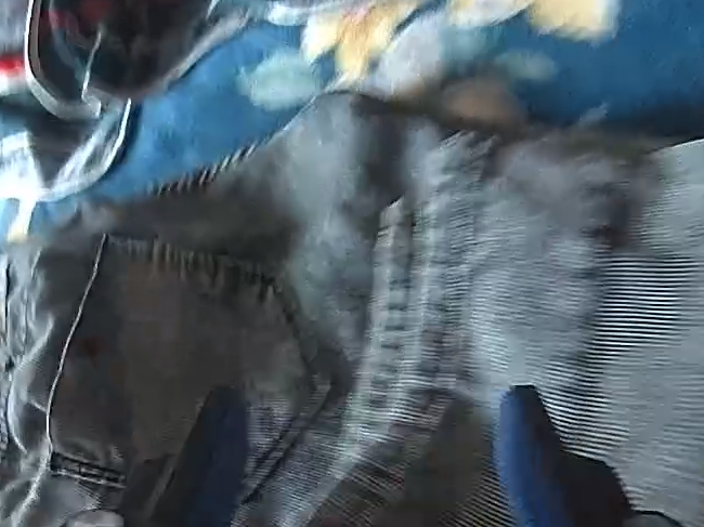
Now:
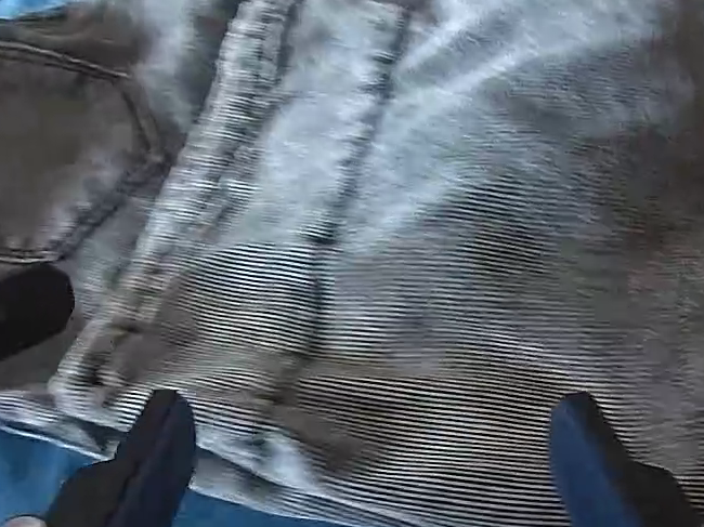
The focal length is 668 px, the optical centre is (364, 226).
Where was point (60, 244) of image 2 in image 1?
[241, 484]
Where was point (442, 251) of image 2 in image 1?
out of view
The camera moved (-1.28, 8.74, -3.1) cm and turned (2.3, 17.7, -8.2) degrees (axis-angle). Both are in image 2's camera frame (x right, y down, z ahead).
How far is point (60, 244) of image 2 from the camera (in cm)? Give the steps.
Same point in image 1: (241, 484)
Lens distortion: too large to triangulate
Depth by eye ~ 23.6 cm
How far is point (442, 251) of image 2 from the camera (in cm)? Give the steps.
Same point in image 1: out of view, so can't triangulate
Depth by eye ~ 16.8 cm
